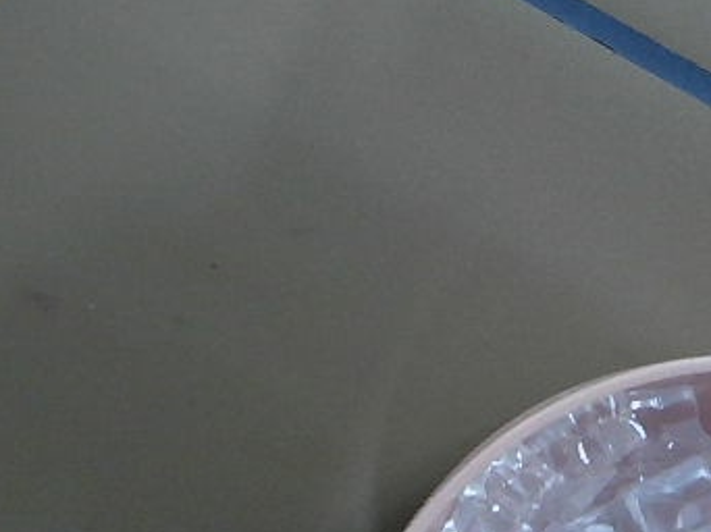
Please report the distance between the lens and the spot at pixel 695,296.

It's roughly 32.0 centimetres from the lens.

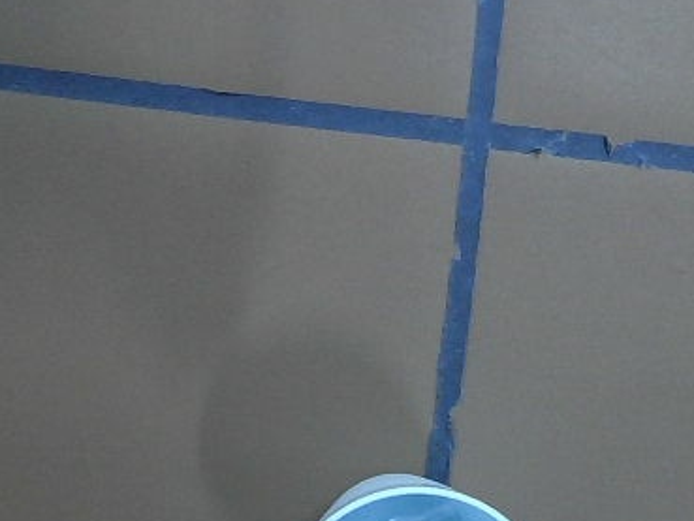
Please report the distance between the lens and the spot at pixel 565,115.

It's roughly 32.5 centimetres from the lens.

